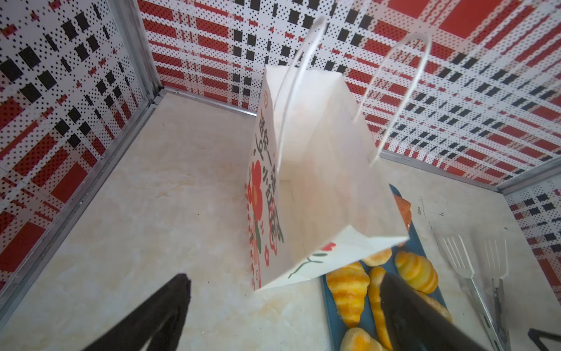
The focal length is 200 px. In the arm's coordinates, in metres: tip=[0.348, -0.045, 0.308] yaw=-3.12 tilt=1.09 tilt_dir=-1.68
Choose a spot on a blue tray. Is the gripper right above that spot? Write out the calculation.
Blue tray: pixel (337, 328)
Spot straight below the gripper: (240, 312)
Offset right in the picture ≈ 0.175 m
Offset up in the picture ≈ -0.023 m
Picture right, in the arm's axes = (cos(yaw), sin(yaw)) = (cos(-3.12), sin(-3.12)) = (-1.000, -0.022)
Picture up, in the arm's axes = (-sin(yaw), cos(yaw)) = (0.022, -1.000)
Move = offset right * picture right + offset up * picture up = 0.175 * (-1.000, -0.022) + (-0.023) * (0.022, -1.000) = (-0.176, 0.019) m
New position = tip + move = (0.348, -0.045) + (-0.176, 0.019) = (0.172, -0.026) m
Length of the move = sqrt((-0.176)^2 + 0.019^2) = 0.177 m
Lined up (within 0.02 m)? 0.177 >= 0.02, so no
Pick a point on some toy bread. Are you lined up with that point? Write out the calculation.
Toy bread: pixel (347, 280)
Spot straight below the gripper: (240, 312)
Offset right in the picture ≈ 0.180 m
Offset up in the picture ≈ 0.042 m
Picture right, in the arm's axes = (cos(yaw), sin(yaw)) = (cos(-3.12), sin(-3.12)) = (-1.000, -0.022)
Picture up, in the arm's axes = (-sin(yaw), cos(yaw)) = (0.022, -1.000)
Move = offset right * picture right + offset up * picture up = 0.180 * (-1.000, -0.022) + 0.042 * (0.022, -1.000) = (-0.179, -0.046) m
New position = tip + move = (0.348, -0.045) + (-0.179, -0.046) = (0.169, -0.091) m
Length of the move = sqrt((-0.179)^2 + (-0.046)^2) = 0.185 m
Lined up (within 0.02 m)? 0.185 >= 0.02, so no
